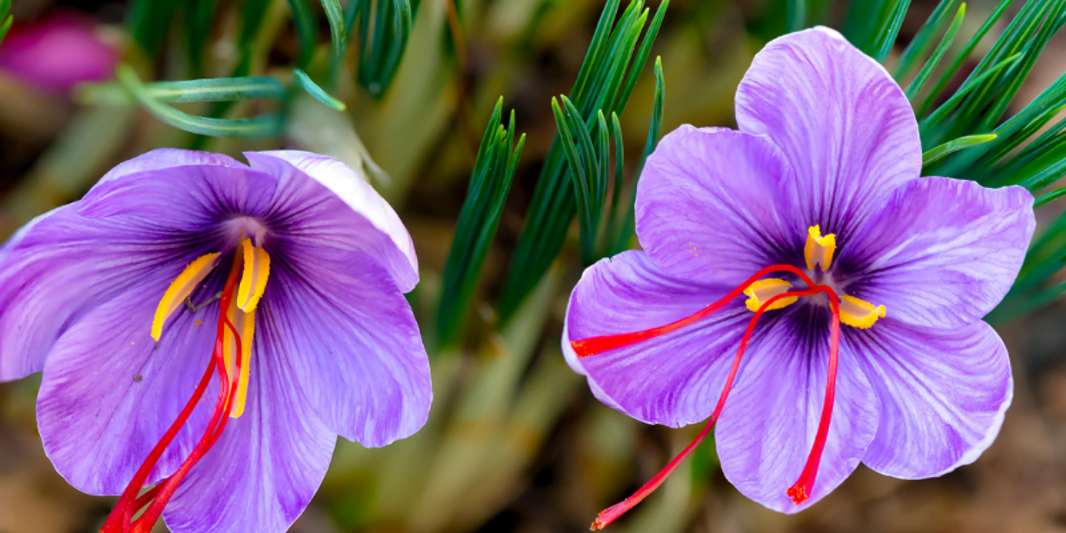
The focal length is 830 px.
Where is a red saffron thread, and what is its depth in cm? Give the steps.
Position in the image: (664, 329)
Edge pixels: (578, 356), (802, 271)
Span in the image = √((802 - 578)² + (356 - 271)²) = 240 px
Physical span ≈ 2.3 cm
Distance = focal length · physical span / span in the image = 830 · 2.3 / 240 = 8.0 cm
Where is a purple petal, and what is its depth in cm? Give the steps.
Position in the image: (125, 388)
Edge pixels: (69, 481), (213, 273)
Span in the image = √((213 - 69)² + (481 - 273)²) = 253 px
Physical span ≈ 2.8 cm
Distance = focal length · physical span / span in the image = 830 · 2.8 / 253 = 9.2 cm
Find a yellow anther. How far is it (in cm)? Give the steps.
Position in the image: (181, 289)
Edge pixels: (152, 337), (211, 253)
Span in the image = √((211 - 152)² + (337 - 253)²) = 103 px
Physical span ≈ 1.1 cm
Distance = focal length · physical span / span in the image = 830 · 1.1 / 103 = 8.9 cm
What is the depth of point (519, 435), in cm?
13.3
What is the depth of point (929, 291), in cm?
8.6
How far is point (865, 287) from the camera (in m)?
0.09
